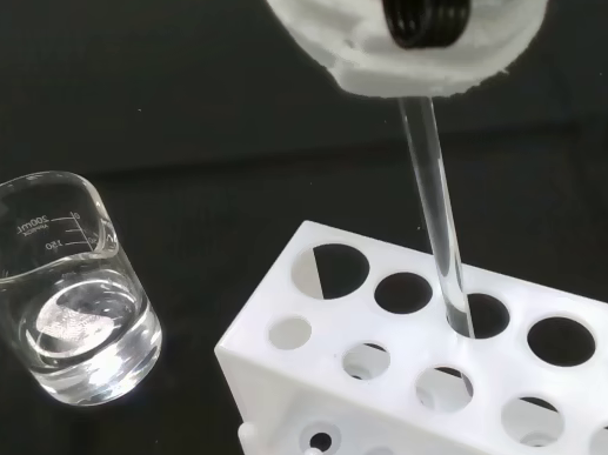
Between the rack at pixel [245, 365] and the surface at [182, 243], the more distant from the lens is the surface at [182, 243].
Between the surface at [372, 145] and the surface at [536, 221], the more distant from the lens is the surface at [372, 145].
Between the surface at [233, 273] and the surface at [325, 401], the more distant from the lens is the surface at [233, 273].
